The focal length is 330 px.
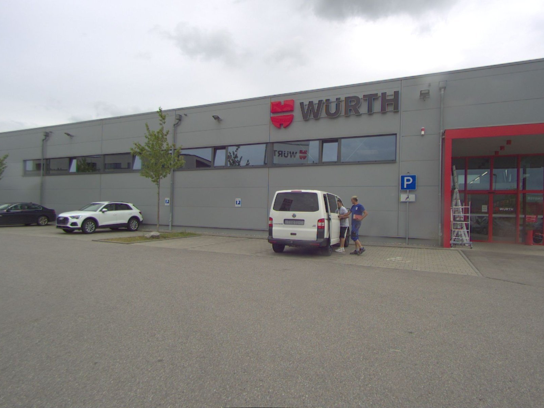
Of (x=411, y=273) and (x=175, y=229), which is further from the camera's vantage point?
(x=175, y=229)

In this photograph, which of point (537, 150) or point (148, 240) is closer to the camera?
point (148, 240)

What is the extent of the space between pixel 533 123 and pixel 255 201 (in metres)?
11.3

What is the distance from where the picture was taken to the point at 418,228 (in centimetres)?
1388

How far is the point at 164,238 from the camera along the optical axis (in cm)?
1339

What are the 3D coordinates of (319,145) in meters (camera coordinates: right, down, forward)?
(2.19, -2.62, 15.75)

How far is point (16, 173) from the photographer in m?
24.9

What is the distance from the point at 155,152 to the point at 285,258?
28.7 feet

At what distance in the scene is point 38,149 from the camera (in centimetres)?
2401

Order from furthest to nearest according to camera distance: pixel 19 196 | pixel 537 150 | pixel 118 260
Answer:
pixel 19 196, pixel 537 150, pixel 118 260

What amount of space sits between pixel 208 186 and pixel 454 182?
40.2 feet

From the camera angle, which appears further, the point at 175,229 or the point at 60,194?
the point at 60,194

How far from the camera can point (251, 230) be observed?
16981 millimetres

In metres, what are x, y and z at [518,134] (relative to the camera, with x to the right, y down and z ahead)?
(9.13, -2.47, 12.76)

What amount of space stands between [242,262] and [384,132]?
9.47m

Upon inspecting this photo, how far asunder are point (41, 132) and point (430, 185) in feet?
82.8

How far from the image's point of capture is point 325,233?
1016 cm

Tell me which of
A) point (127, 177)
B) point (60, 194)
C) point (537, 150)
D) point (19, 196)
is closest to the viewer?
point (537, 150)

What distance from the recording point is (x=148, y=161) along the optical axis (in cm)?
1418

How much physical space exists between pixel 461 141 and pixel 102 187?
20.1 meters

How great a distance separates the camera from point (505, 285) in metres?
6.68

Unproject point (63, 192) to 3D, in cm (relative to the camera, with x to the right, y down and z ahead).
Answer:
(-1447, -75, 2267)

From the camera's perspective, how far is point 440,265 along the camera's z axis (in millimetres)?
8659
